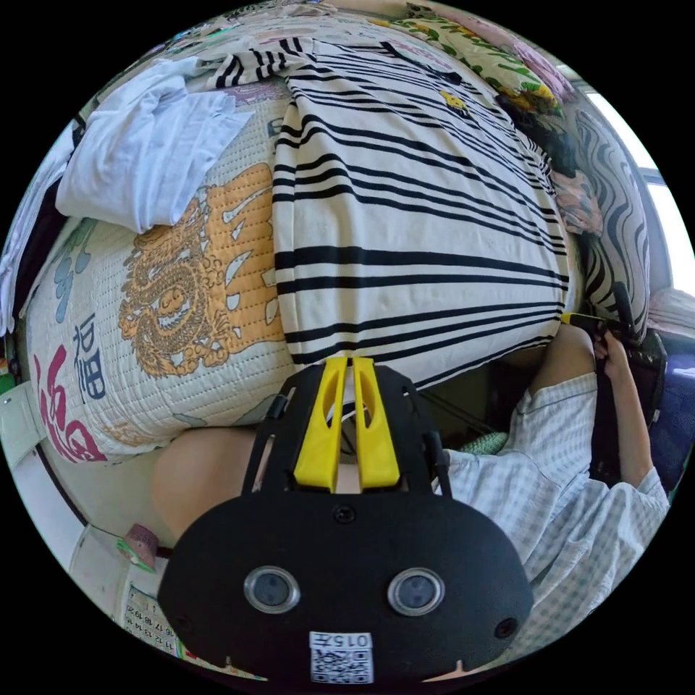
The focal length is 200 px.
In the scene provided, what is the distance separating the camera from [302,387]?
0.096 m

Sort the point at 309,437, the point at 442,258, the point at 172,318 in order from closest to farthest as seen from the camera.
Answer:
the point at 309,437 < the point at 172,318 < the point at 442,258

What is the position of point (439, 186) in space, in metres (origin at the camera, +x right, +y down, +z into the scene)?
(0.085, -0.164, 0.145)

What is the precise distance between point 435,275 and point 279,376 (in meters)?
0.154

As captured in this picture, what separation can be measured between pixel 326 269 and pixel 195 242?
101mm

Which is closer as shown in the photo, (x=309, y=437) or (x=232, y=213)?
(x=309, y=437)

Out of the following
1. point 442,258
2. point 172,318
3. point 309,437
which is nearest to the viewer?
point 309,437

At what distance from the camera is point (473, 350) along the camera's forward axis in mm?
205

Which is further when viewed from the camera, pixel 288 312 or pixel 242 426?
pixel 242 426

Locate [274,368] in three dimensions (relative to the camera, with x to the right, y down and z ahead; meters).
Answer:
(-0.055, 0.009, 0.139)

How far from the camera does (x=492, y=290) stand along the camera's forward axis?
0.187m

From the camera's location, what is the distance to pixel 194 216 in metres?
0.104

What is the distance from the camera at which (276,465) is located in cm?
6.2

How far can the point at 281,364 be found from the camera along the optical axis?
0.139 m

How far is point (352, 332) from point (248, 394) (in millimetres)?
92

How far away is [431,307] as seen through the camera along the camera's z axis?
0.555ft

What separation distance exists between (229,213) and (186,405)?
0.150 metres

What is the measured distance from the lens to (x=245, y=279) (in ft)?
0.403

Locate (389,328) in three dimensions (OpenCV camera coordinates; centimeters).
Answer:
(3.0, -2.1, 16.1)

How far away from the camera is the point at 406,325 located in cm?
16.6

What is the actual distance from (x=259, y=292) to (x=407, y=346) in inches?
4.95

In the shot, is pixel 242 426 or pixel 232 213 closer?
pixel 232 213

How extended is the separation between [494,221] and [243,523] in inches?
12.14
